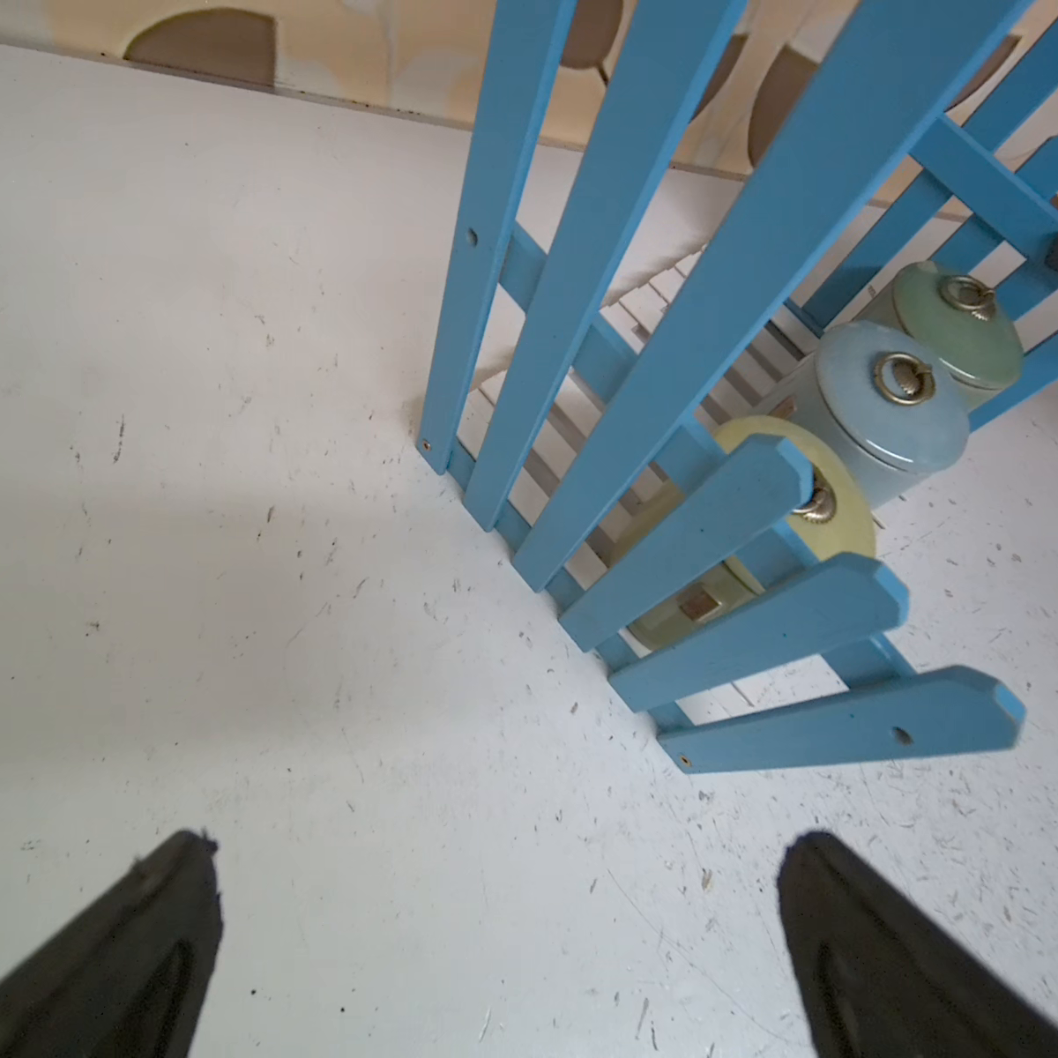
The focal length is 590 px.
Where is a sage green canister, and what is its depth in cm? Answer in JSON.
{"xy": [933, 302], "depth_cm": 30.2}
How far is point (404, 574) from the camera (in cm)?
28.7
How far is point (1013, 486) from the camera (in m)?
0.427
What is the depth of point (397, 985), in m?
0.223
